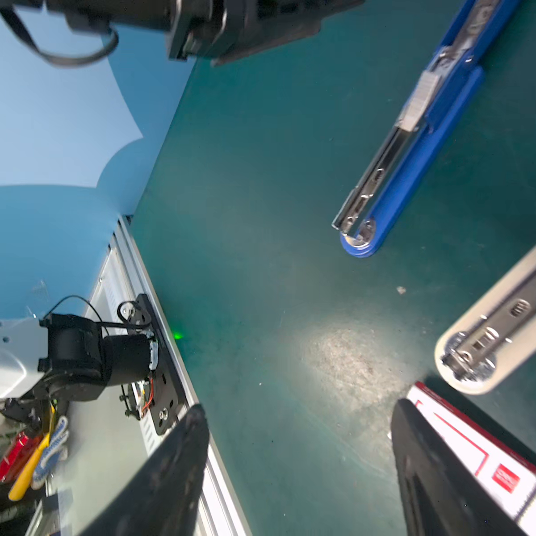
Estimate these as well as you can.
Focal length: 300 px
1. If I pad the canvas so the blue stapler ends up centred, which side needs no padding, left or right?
left
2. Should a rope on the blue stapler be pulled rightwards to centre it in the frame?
no
